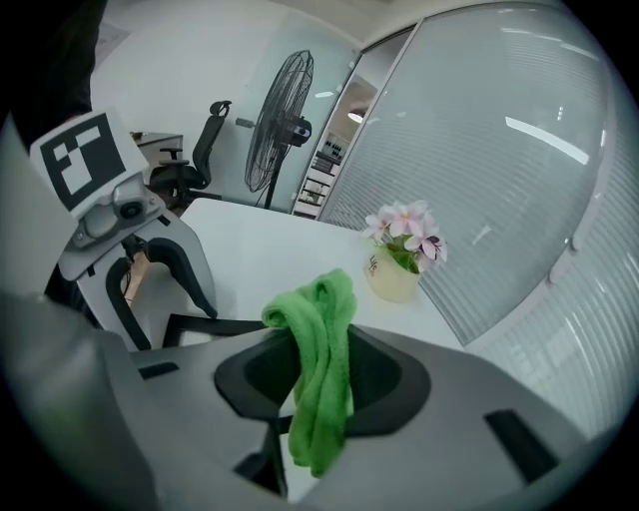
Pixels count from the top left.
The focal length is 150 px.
Given pixel (276, 286) and pixel (457, 306), return the one closer to the camera.
Options: pixel (276, 286) | pixel (457, 306)
pixel (276, 286)
How far is pixel (276, 286) away from pixel (395, 157)?
Options: 41.6 inches | 19.5 inches | 28.5 inches | 13.3 inches
28.5 inches
depth of pixel (395, 157)
Options: 23.1 inches | 9.1 inches | 14.5 inches | 5.7 inches
23.1 inches
What's the front-to-back distance from pixel (426, 227) to pixel (336, 182), relative to the camera?
Options: 17.9 inches | 31.6 inches | 55.7 inches
31.6 inches
What's the range from the camera to pixel (414, 208)?
Options: 5.9 inches | 8.3 inches | 16.4 inches | 11.7 inches
8.3 inches
How far does the camera sit from pixel (252, 282)?
Options: 7.5 inches | 2.5 inches | 3.6 inches | 5.2 inches
7.5 inches
